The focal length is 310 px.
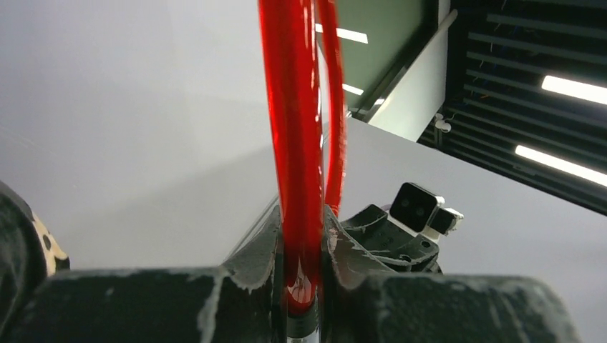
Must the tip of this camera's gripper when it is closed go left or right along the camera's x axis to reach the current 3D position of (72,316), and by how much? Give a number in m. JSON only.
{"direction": "left", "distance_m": 0.022}

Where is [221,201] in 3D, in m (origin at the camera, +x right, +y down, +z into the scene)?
(-0.275, 0.091, 0.980)

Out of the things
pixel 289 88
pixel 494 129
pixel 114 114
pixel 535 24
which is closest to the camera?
pixel 289 88

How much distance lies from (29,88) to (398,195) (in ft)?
2.104

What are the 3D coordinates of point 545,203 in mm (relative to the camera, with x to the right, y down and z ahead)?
(674, 87, 869)

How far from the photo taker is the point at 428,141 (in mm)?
2978

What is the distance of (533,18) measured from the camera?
1.610 m

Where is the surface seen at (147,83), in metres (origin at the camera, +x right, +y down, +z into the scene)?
(-0.353, -0.197, 0.676)

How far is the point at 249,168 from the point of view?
3.323 ft

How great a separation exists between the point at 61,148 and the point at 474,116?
2.566m

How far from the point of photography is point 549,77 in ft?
5.862

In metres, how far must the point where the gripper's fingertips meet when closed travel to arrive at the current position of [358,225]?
0.141

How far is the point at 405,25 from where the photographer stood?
1810 mm

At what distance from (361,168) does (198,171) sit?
55.4cm

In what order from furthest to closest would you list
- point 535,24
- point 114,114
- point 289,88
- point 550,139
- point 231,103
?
point 550,139, point 535,24, point 231,103, point 114,114, point 289,88

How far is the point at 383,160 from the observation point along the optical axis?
110.1cm

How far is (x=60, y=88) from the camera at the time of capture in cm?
56.7

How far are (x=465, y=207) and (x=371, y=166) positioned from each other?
0.331 metres

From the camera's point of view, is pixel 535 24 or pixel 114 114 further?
pixel 535 24

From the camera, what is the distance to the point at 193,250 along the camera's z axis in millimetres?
980

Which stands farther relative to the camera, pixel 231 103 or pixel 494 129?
pixel 494 129

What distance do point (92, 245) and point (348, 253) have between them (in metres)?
0.843

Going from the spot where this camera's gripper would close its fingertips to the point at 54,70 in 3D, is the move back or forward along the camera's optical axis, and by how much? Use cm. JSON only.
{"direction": "forward", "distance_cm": 40.0}

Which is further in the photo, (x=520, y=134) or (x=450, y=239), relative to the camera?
(x=520, y=134)

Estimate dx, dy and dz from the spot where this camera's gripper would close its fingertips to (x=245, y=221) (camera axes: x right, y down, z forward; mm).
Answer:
(-224, 158, 955)

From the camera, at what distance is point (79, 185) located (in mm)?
656

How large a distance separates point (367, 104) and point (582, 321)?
1.293 metres
